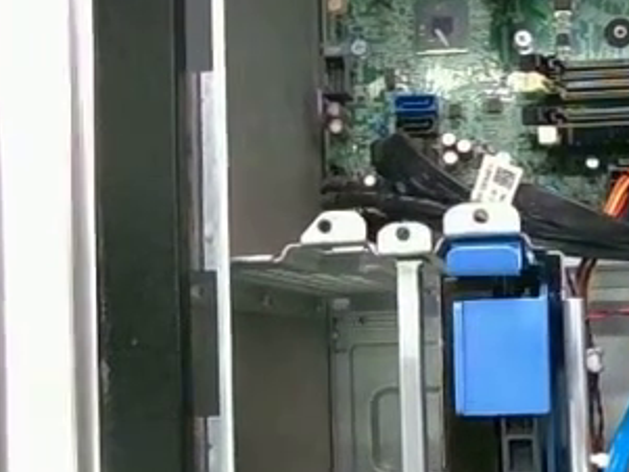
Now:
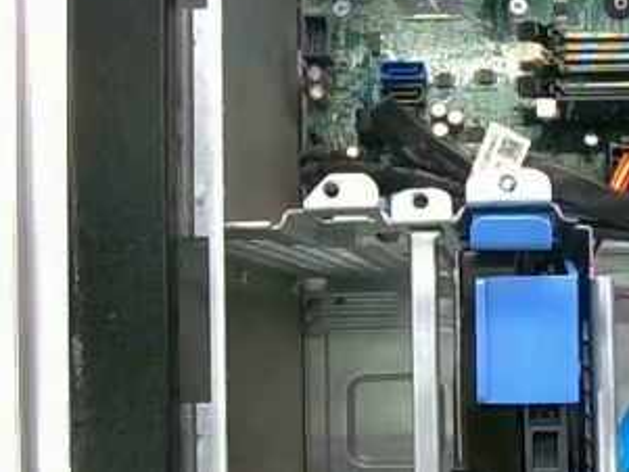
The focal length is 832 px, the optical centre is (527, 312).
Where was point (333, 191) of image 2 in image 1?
[326, 227]
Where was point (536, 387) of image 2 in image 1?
[509, 400]
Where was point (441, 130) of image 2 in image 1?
[452, 158]
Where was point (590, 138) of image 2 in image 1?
[591, 162]
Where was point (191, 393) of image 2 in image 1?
[202, 408]
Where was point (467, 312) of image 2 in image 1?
[447, 333]
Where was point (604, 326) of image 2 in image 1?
[575, 344]
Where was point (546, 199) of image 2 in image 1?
[515, 230]
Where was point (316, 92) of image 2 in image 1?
[336, 127]
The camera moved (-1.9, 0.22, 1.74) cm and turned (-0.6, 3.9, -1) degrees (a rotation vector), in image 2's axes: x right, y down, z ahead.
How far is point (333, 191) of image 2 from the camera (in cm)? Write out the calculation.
Match in image 1: (326, 227)
Lens distortion: small
Corrected for the turn = (326, 227) rotated by (0.6, -3.9, 1) degrees = (266, 212)
Shift in x = 266 - 333 = -67 px
Pixels from centre = 266 - 527 = -261 px
Depth = (focal length * move right - pixels from centre * move ahead) / shift = (832 * (-1.9) - (-261) * 1.74) / (-67) = (-1580.8 - (-454.14)) / (-67) = -1126.66 / (-67) = 16.8 cm
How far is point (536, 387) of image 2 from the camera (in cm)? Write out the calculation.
Match in image 1: (509, 400)
Lens distortion: small
Corrected for the turn = (509, 400) rotated by (0.6, -3.9, 1) degrees = (451, 391)
Shift in x = 451 - 536 = -85 px
Pixels from centre = 451 - 527 = -76 px
Depth = (focal length * move right - pixels from centre * move ahead) / shift = (832 * (-1.9) - (-76) * 1.74) / (-85) = (-1580.8 - (-132.24)) / (-85) = -1448.56 / (-85) = 17.0 cm
